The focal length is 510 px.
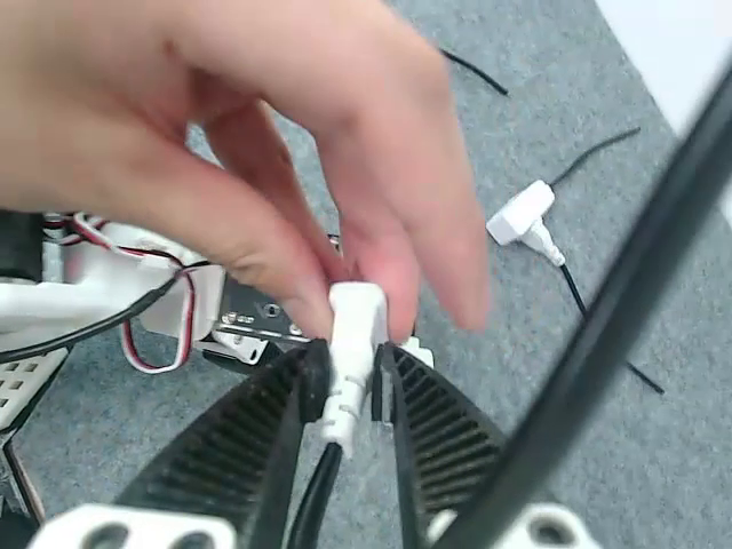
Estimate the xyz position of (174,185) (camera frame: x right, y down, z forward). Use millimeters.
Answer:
(-42, -19, 108)

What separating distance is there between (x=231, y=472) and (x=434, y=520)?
0.03 metres

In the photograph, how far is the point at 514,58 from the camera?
42.6cm

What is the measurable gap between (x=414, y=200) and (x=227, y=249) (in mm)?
44

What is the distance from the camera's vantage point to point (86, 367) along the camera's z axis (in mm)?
292

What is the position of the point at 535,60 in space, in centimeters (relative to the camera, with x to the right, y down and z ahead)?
(13.2, -18.0, 43.3)

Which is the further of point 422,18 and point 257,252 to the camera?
point 422,18

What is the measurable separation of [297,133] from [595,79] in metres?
0.27

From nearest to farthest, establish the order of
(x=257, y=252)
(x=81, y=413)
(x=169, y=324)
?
(x=257, y=252) < (x=169, y=324) < (x=81, y=413)

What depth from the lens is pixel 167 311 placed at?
0.20 meters

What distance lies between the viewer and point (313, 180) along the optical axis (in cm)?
35.5

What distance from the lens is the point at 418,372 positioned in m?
0.12

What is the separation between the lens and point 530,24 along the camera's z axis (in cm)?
44.1

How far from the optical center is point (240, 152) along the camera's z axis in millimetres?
142

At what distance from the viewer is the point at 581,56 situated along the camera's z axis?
448 mm

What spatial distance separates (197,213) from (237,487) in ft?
0.19

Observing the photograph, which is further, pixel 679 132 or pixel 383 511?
pixel 679 132

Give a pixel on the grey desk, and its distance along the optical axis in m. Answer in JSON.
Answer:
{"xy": [618, 469], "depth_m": 0.362}
